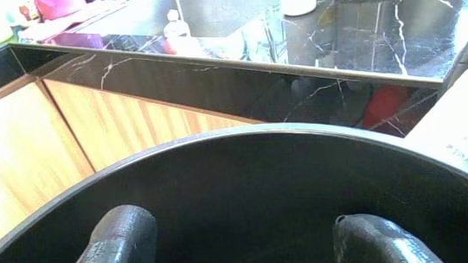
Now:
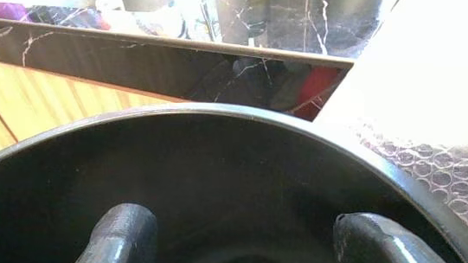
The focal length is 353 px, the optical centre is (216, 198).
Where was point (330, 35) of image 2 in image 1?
[409, 55]
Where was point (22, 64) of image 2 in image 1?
[100, 87]
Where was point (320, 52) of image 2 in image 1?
[399, 72]
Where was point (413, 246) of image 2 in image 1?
on the gripper
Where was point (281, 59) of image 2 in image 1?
[358, 80]
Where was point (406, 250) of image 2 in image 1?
on the gripper
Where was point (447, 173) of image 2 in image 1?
out of view
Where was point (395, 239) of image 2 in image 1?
on the gripper
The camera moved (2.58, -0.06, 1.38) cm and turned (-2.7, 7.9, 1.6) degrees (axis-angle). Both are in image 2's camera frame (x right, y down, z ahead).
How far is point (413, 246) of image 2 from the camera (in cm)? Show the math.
Match in image 1: it moves with the camera, so can't triangulate
Depth by eye ~ 7.3 cm
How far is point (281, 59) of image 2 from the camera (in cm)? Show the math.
Match in image 1: (358, 80)
Lens distortion: small
Corrected for the turn = (358, 80) rotated by (2.7, -7.9, -1.6) degrees = (303, 64)
Disparity in x = 303 - 281 = 22 px
Pixels from centre = 303 - 216 = 87 px
Depth = (focal length * move right - pixels from centre * move ahead) / disparity = (353 * 2.58 - 87 * 1.38) / 22 = (910.74 - 120.06) / 22 = 790.68 / 22 = 35.9 cm
